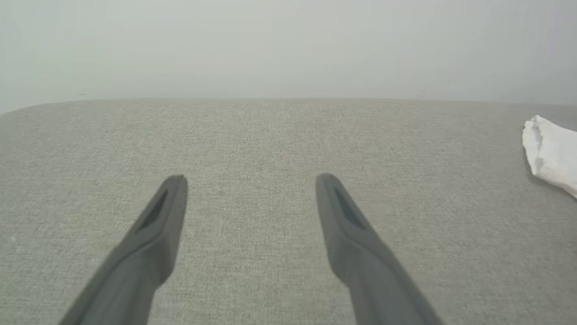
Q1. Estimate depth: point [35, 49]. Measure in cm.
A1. 53.9 centimeters

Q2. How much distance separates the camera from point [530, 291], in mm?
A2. 200 millimeters

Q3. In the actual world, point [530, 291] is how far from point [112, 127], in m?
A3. 0.391 meters

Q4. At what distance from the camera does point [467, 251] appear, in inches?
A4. 8.7 inches

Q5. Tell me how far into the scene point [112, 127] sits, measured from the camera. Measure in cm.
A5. 35.1 centimeters

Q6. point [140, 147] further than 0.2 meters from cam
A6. yes

